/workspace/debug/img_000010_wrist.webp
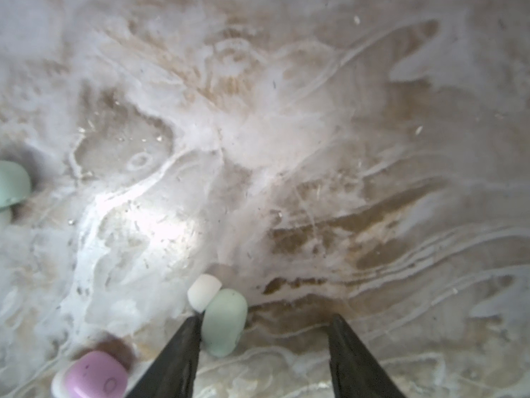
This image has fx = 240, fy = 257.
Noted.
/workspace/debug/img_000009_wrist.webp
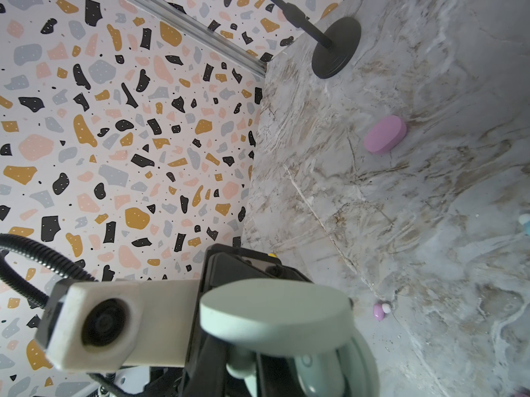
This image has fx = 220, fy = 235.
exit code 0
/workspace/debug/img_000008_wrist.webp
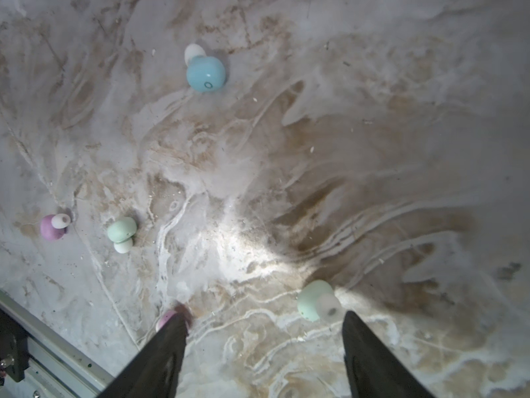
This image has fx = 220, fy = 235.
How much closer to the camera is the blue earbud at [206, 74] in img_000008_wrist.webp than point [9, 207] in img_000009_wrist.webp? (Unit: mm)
316 mm
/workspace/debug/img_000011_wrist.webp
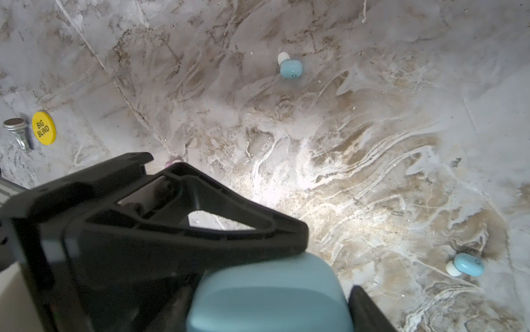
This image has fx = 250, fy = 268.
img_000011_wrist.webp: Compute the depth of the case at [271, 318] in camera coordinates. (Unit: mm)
approx. 84 mm
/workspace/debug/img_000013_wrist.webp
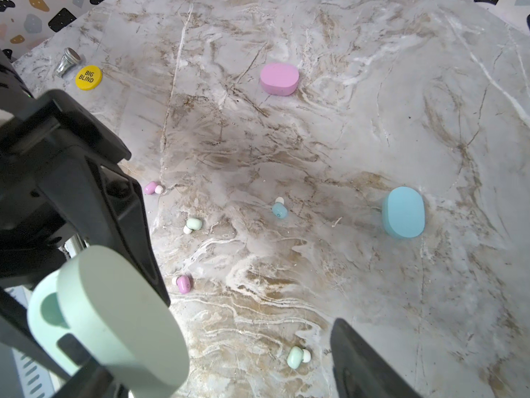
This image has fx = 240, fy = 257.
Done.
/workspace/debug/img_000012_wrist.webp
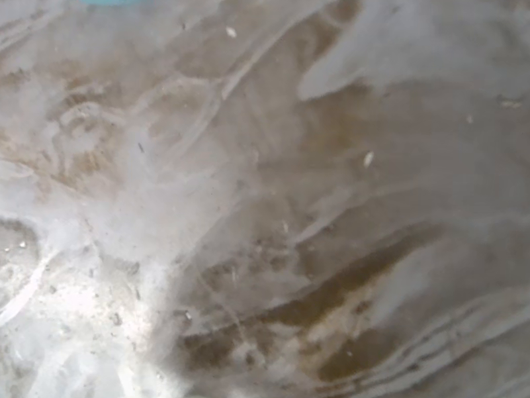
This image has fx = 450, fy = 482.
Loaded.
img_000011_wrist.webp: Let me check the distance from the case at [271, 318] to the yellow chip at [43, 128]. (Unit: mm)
approx. 495 mm
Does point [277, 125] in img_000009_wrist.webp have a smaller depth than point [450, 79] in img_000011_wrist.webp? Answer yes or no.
no
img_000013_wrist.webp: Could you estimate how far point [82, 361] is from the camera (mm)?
approx. 94 mm
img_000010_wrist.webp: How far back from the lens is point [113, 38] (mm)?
approx. 76 mm
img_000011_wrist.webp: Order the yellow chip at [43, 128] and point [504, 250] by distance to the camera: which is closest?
point [504, 250]
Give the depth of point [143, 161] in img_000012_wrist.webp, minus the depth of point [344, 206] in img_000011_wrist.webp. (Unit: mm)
-150 mm
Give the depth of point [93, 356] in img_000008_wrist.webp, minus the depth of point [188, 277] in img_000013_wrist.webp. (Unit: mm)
-100 mm
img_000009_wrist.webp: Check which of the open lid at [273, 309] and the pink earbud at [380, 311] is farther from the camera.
the pink earbud
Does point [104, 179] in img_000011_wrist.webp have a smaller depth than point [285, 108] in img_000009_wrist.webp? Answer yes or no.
yes
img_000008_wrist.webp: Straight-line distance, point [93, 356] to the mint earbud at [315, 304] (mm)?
approx. 242 mm
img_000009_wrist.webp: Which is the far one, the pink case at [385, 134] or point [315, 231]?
point [315, 231]
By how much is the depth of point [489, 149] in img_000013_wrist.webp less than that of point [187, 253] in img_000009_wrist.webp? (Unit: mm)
302 mm
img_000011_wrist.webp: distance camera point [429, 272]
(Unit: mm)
approx. 241 mm
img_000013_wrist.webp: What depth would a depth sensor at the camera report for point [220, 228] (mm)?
approx. 337 mm
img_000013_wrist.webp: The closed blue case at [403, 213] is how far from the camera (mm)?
approx. 315 mm
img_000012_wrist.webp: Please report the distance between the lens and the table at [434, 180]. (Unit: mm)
approx. 107 mm
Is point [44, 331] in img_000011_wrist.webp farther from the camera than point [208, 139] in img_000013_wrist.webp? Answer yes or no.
no
